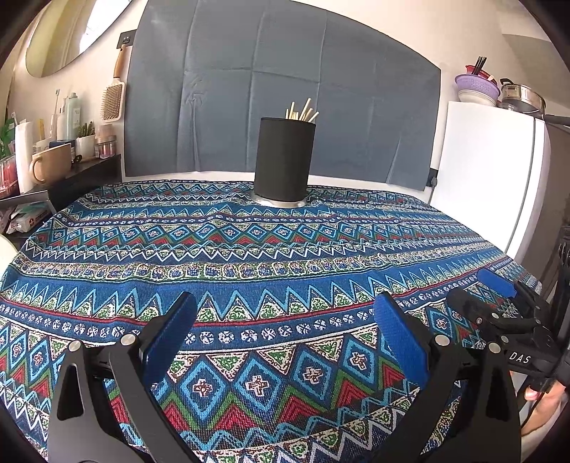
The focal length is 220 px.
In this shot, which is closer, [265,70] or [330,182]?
[265,70]

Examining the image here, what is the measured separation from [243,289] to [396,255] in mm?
226

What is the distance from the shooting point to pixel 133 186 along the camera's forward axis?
419mm

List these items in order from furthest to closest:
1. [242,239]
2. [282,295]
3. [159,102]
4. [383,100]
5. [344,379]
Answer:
[383,100]
[159,102]
[242,239]
[282,295]
[344,379]

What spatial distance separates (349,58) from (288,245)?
0.67m

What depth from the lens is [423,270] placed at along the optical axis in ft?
0.86

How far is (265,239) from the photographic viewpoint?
29.0 centimetres

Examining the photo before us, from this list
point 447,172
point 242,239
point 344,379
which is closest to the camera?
point 344,379

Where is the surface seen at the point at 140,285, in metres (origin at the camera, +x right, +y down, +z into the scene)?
(-0.137, 0.051, 0.173)

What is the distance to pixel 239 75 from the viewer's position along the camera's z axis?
494 millimetres

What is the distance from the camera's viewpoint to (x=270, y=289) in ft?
0.67

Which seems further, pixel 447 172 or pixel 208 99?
pixel 447 172

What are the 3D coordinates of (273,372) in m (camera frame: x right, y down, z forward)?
(-0.007, 0.093, 0.125)

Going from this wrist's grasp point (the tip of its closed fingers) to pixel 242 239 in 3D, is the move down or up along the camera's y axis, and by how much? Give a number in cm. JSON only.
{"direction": "up", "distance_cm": 2.5}

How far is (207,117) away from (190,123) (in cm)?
5.2

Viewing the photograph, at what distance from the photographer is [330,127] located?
0.63 meters

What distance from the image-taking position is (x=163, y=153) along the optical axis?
54.4 centimetres

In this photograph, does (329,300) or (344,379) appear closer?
(344,379)

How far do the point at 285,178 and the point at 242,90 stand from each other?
1.147 ft

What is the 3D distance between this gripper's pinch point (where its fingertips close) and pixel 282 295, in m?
0.07

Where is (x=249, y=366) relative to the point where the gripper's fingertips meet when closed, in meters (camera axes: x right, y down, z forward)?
(-0.023, 0.055, -0.004)

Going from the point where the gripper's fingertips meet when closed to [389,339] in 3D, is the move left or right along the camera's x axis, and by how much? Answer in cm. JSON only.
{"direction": "right", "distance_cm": 5.0}

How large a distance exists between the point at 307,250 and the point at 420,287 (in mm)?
153

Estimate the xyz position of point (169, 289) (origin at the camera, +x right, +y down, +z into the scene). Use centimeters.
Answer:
(-10.6, 5.3, 17.9)

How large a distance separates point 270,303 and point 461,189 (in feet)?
3.16

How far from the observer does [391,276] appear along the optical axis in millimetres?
242

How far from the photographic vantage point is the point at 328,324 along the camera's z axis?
0.17m
